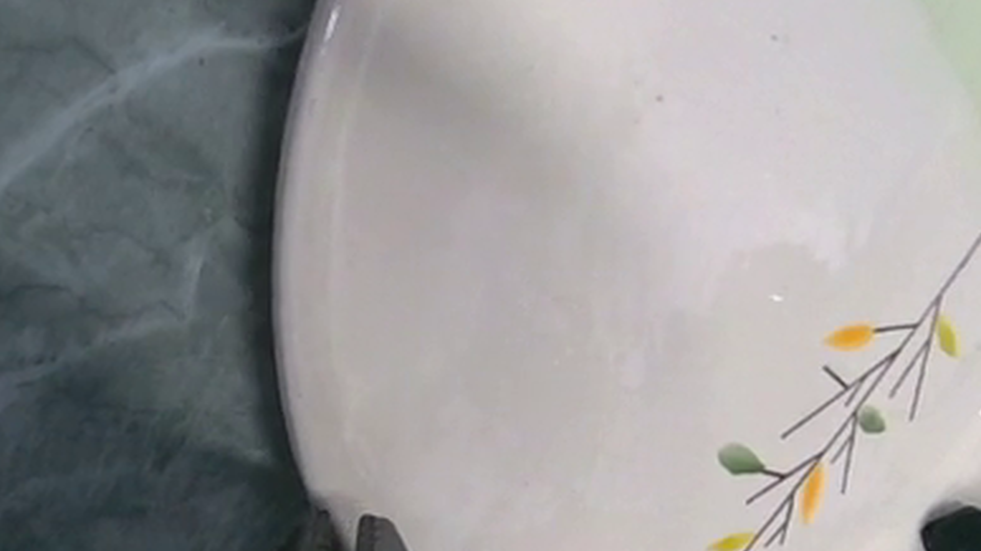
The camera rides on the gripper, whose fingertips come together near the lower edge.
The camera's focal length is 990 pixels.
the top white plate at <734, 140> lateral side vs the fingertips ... right
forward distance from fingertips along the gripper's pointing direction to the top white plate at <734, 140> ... 2.6 in
